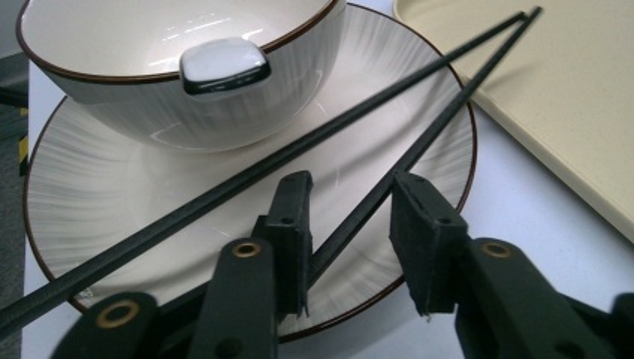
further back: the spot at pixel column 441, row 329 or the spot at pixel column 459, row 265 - the spot at pixel column 441, row 329
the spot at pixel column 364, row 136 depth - 16 cm
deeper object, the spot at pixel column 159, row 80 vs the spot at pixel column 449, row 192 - the spot at pixel column 449, row 192
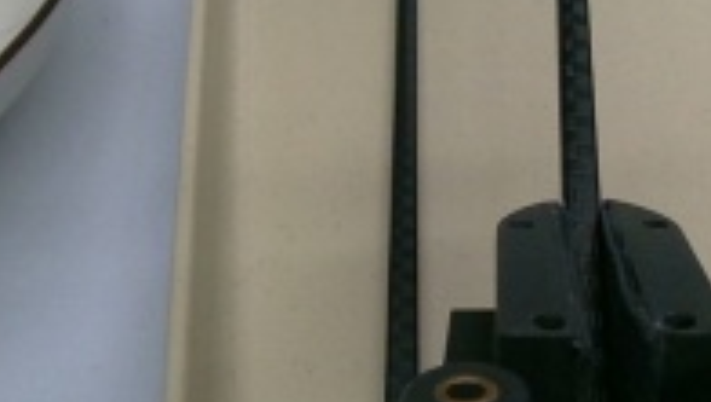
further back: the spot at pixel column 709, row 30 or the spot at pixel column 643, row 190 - the spot at pixel column 709, row 30
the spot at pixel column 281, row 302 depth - 14 cm
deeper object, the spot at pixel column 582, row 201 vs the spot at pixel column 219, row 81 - the spot at pixel column 219, row 81
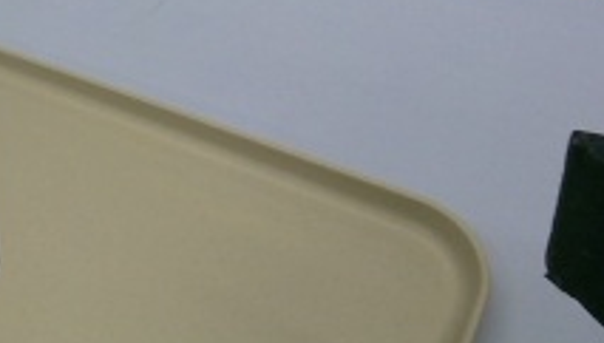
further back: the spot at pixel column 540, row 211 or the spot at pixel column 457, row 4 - the spot at pixel column 457, row 4
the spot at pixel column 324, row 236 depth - 25 cm
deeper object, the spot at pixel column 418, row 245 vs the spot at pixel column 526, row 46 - the spot at pixel column 526, row 46
